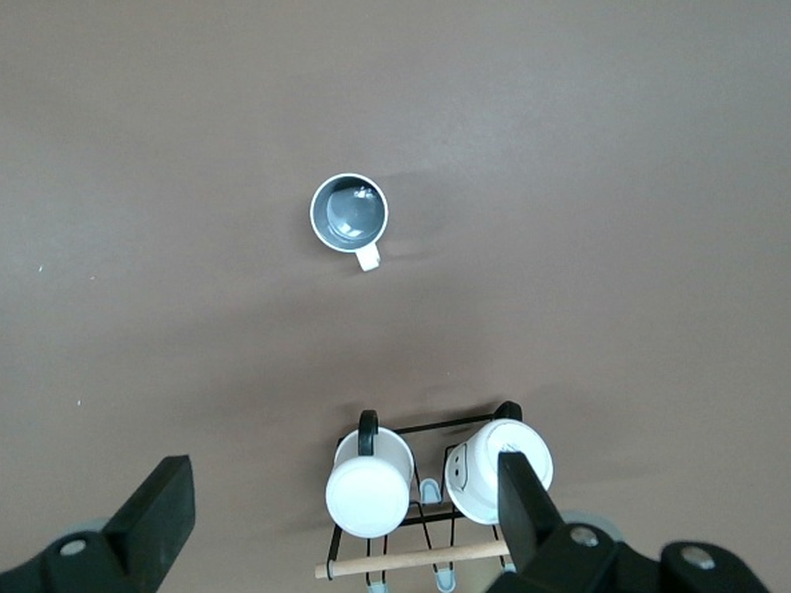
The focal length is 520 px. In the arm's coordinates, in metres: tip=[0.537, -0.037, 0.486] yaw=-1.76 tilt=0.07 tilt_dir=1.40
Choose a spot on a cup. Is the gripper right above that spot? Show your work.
Cup: at (369, 482)
Going straight down, the gripper lands at: (394, 276)
Offset right in the image: about -0.024 m
Offset up in the image: about -0.195 m
Image right, in the arm's axes = (cos(yaw), sin(yaw)) = (cos(-1.76), sin(-1.76)) = (-0.188, -0.982)
Image up, in the arm's axes = (-sin(yaw), cos(yaw)) = (0.982, -0.188)
Move = offset right * image right + offset up * image up = -0.024 * (-0.188, -0.982) + (-0.195) * (0.982, -0.188) = (-0.187, 0.060) m
Goal = tip + move = (0.537, -0.037) + (-0.187, 0.060) = (0.350, 0.023) m
Length of the move = sqrt((-0.187)^2 + 0.060^2) = 0.196 m
Lined up (within 0.02 m)? 0.196 >= 0.02, so no
